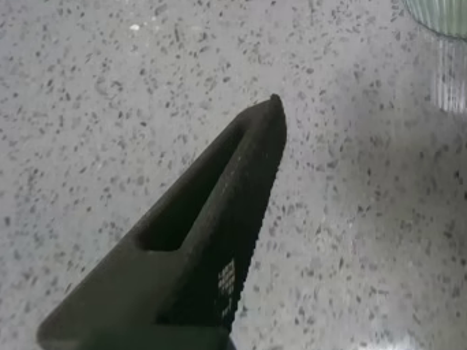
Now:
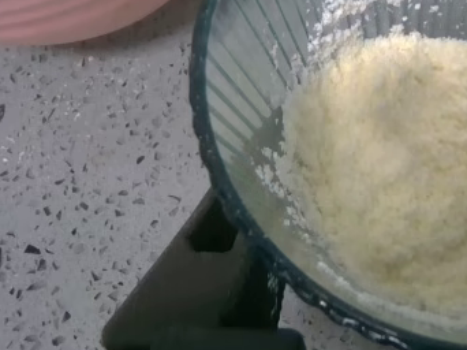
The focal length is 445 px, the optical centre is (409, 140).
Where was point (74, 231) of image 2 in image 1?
[221, 14]
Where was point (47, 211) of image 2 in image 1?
[200, 2]
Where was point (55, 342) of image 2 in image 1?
[225, 80]
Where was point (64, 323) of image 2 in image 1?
[228, 69]
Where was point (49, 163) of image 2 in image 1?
out of view
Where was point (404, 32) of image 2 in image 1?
out of view
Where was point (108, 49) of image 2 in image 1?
out of view
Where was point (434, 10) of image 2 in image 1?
out of view
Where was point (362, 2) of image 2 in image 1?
out of view
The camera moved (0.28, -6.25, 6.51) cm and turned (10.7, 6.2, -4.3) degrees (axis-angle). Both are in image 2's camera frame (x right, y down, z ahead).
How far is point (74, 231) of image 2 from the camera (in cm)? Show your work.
Same point in image 1: (221, 14)
Lens distortion: small
With the camera's turn undone = (221, 14) rotated by (-10.7, -6.2, 4.3) degrees = (177, 81)
Shift in y = 81 - 231 = -150 px
Pixels from centre = 81 - 140 = -59 px
Depth = (focal length × move down - pixels from centre × move ahead) / shift = (445 × (-6.25) - (-59) × 6.51) / (-150) = (-2781.25 - (-384.09)) / (-150) = -2397.16 / (-150) = 16.0 cm
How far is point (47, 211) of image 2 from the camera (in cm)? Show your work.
Same point in image 1: (200, 2)
Lens distortion: too large to triangulate
Estimated depth ≈ 15.7 cm
